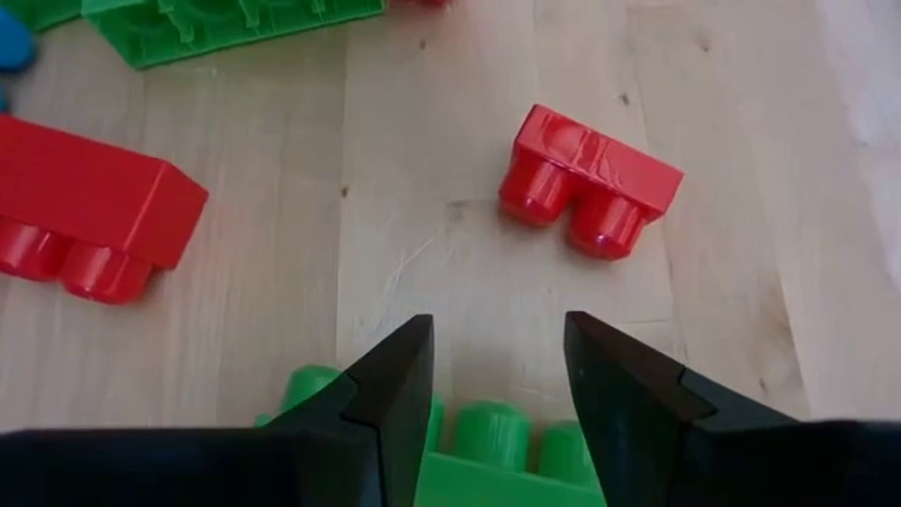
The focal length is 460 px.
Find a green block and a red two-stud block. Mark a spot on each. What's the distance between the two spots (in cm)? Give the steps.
Green block: at (493, 451), depth: about 14.9 cm
Red two-stud block: at (593, 178), depth: about 17.3 cm
Difference across the image: about 10.2 cm
Depth difference = 17.3 - 14.9 = 2.4 cm
Total distance = sqrt(difference across the image^2 + depth difference^2) = sqrt(10.2^2 + 2.4^2) = 10.5 cm
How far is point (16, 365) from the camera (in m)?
0.182
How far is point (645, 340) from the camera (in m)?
0.184
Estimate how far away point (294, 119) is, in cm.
21.2
